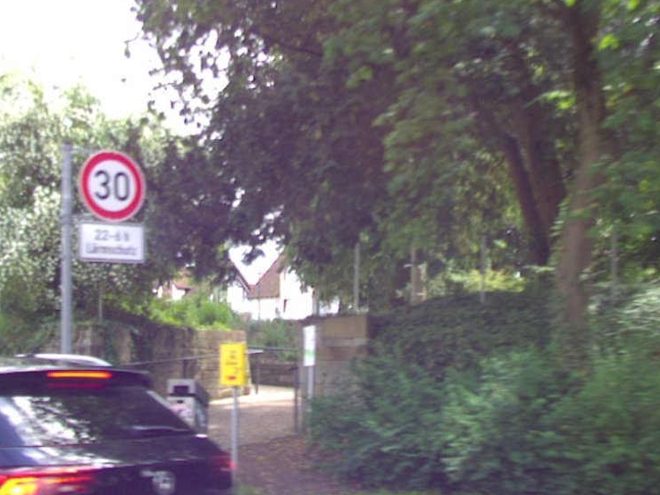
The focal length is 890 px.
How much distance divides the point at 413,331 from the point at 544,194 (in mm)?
3149

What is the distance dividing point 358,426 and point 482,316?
2.66 meters

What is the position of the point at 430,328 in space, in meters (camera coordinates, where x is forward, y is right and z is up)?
(11.34, 1.23, -1.00)

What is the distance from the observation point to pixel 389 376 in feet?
32.8

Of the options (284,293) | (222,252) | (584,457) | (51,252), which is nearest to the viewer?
(584,457)

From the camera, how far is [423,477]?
8.32m

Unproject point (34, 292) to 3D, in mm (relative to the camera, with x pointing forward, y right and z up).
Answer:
(15136, -5193, -757)

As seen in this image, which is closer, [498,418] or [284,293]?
[498,418]

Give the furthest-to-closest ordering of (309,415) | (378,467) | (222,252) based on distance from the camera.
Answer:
(222,252) > (309,415) > (378,467)

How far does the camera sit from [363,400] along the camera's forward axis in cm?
1039

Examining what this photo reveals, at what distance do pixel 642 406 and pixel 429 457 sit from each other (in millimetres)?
1953

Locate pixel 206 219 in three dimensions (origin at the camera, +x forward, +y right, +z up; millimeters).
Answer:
(12375, -1722, 380)

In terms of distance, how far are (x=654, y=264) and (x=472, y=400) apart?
3.99 meters

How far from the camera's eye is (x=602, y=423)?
25.8ft

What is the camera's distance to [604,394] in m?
8.25

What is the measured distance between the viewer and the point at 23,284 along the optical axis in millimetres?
14384

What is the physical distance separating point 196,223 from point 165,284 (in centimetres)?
614

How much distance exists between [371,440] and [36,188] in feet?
28.2

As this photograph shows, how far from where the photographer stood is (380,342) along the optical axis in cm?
1159

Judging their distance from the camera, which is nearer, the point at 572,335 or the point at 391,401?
the point at 391,401

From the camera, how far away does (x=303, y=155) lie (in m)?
11.2

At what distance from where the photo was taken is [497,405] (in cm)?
848

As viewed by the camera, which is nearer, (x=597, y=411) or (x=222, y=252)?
(x=597, y=411)
